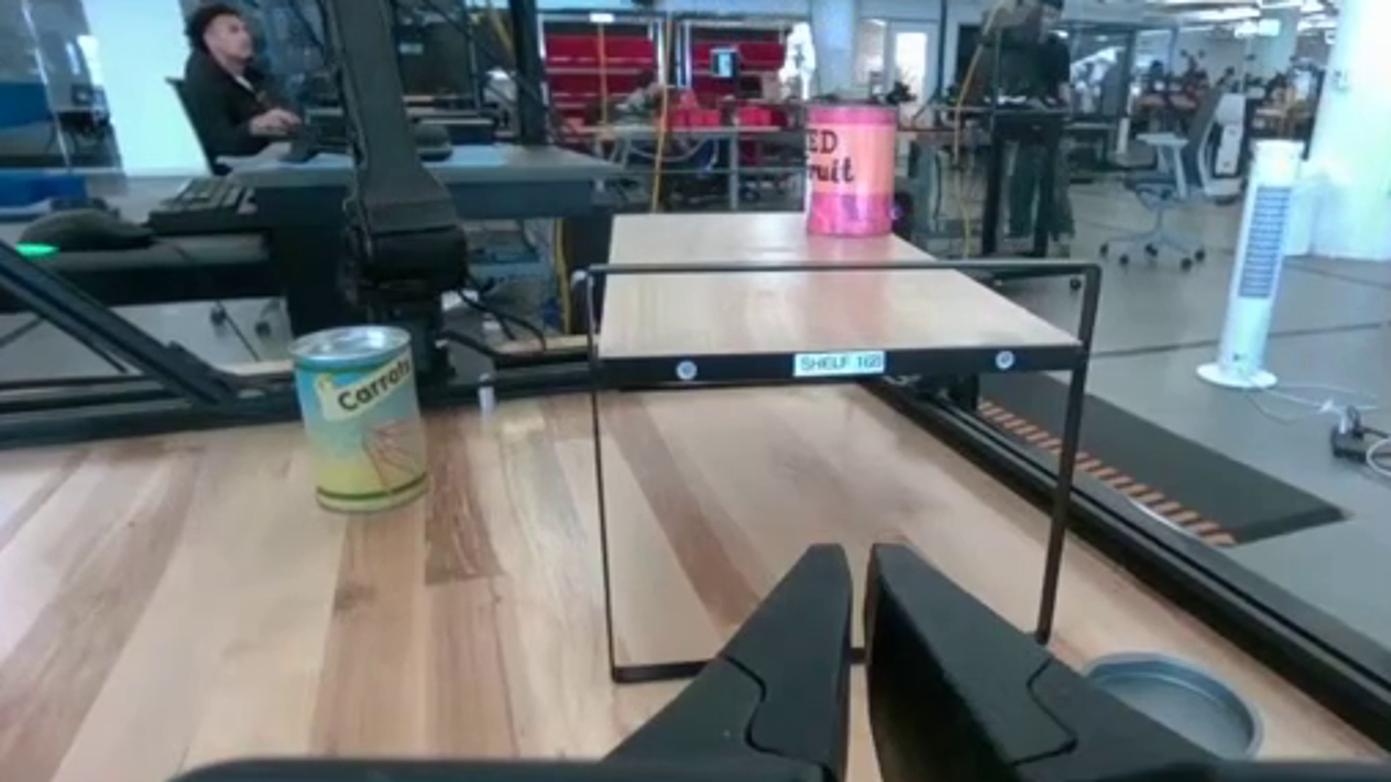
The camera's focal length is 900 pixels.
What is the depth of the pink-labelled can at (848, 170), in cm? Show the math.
Physical size ≈ 5.4 cm
Edges: (807, 170), (893, 170)
Size in the image = 893 - 807 = 86 px
Distance from the camera = focal length × physical size / size in the image = 900 × 5.4 / 86 = 56.5 cm
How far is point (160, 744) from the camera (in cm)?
34.9
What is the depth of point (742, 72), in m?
4.00
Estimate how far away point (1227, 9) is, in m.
4.35
